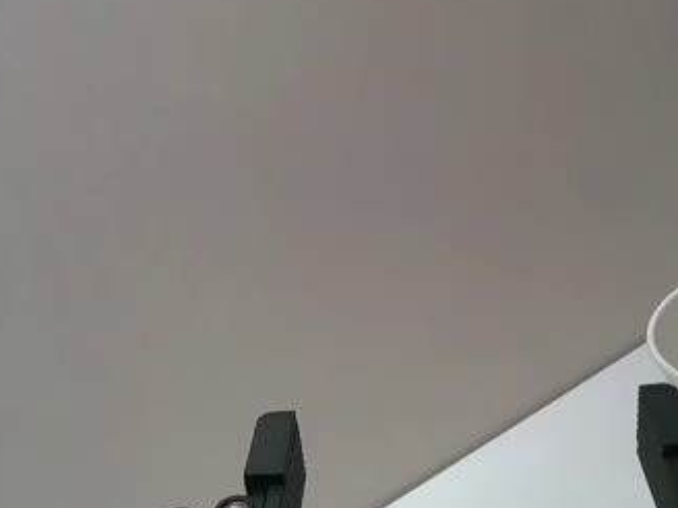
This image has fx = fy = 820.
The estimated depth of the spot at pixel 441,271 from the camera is 16.1 in.
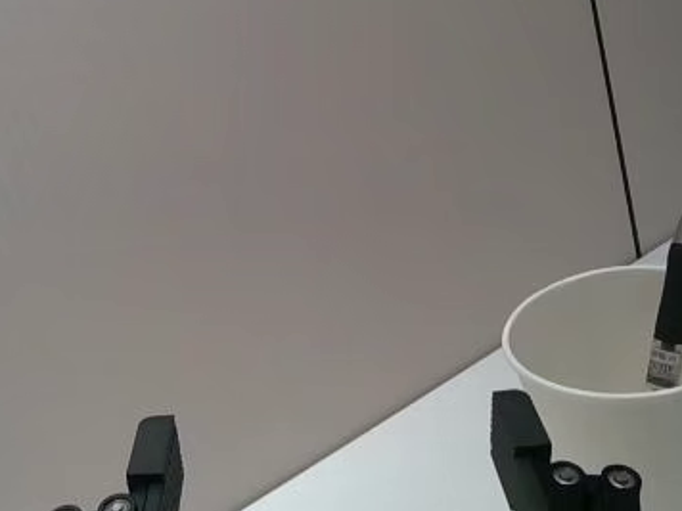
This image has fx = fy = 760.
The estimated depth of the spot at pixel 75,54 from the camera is 12.7 in.
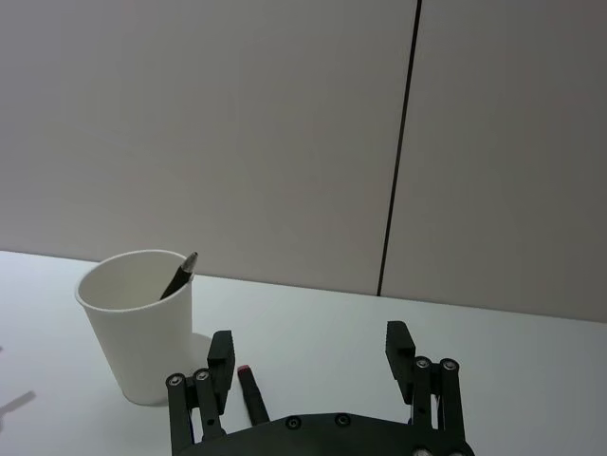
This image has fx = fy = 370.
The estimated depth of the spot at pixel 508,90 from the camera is 13.4 in.
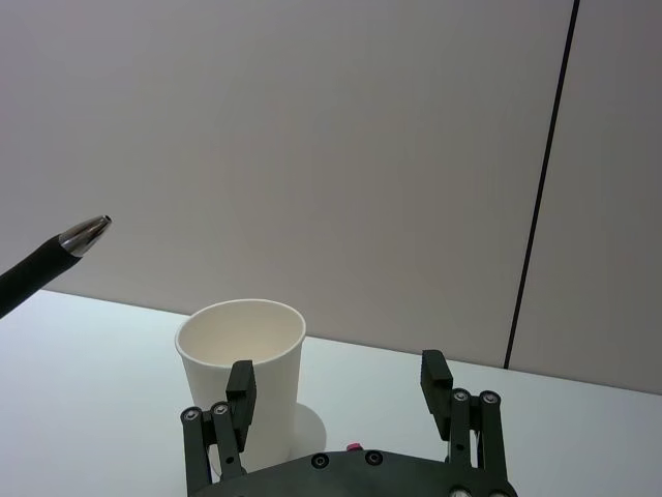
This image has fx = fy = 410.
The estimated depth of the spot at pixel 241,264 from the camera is 18.3 in.
